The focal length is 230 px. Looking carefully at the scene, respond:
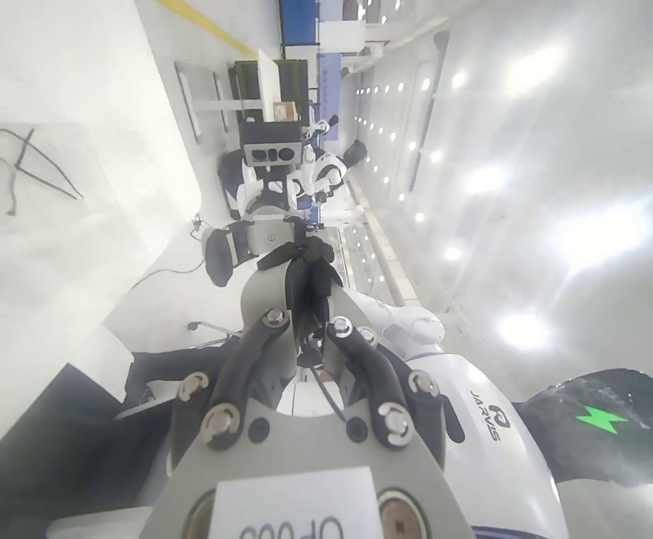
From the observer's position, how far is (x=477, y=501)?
0.310 metres

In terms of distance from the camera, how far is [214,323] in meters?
2.031

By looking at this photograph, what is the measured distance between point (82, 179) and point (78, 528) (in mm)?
621

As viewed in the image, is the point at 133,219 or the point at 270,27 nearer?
the point at 133,219

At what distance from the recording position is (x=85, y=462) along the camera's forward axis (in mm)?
514

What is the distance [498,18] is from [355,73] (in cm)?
338.2

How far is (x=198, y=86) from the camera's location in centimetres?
183.8

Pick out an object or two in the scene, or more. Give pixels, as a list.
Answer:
- black zip tie (333, 405)

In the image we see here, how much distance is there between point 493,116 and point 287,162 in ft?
16.594

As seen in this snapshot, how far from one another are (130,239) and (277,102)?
2023 millimetres

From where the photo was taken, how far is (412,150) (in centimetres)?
557.7

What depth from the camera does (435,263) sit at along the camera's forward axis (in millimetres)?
5085

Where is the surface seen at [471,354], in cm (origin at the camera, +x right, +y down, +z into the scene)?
(287.8, 159.4, 417.0)

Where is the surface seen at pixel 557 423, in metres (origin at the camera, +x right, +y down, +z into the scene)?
(0.452, 0.288, 0.422)

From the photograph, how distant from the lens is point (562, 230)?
2939mm

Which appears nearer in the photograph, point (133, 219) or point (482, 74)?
point (133, 219)

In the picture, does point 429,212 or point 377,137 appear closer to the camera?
point 429,212

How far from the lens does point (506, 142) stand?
11.476 feet
